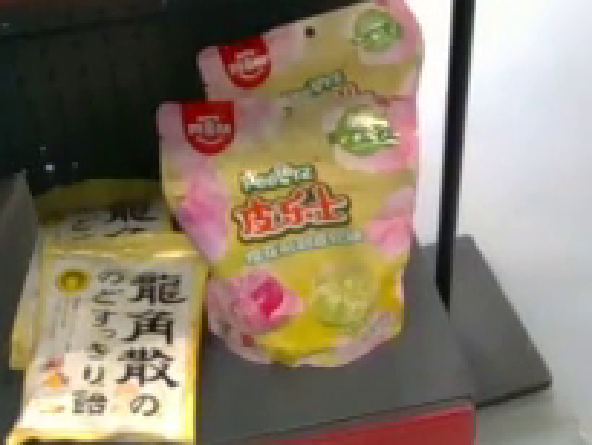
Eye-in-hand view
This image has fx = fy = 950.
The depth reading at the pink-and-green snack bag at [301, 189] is 63.0 centimetres.
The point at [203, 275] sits 75.9 centimetres from the camera.
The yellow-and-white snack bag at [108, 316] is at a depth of 71.9 centimetres.
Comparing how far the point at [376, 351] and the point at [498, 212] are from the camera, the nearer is the point at [376, 351].
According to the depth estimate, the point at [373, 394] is 69.0 centimetres from the camera.
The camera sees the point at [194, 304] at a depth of 73.0 centimetres.
